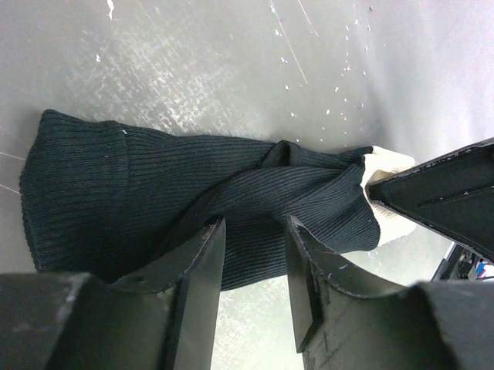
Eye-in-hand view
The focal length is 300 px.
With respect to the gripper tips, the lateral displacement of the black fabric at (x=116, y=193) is 5.0 cm to the left.
